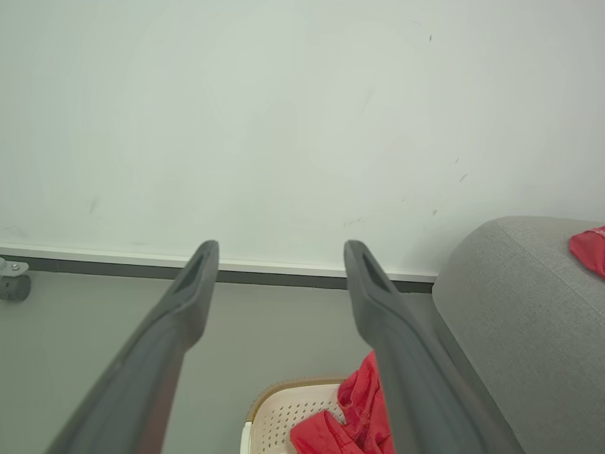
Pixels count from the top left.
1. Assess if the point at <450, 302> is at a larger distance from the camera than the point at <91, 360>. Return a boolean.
true
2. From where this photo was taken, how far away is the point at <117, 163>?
0.595 m
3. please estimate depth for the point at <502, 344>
0.522 m
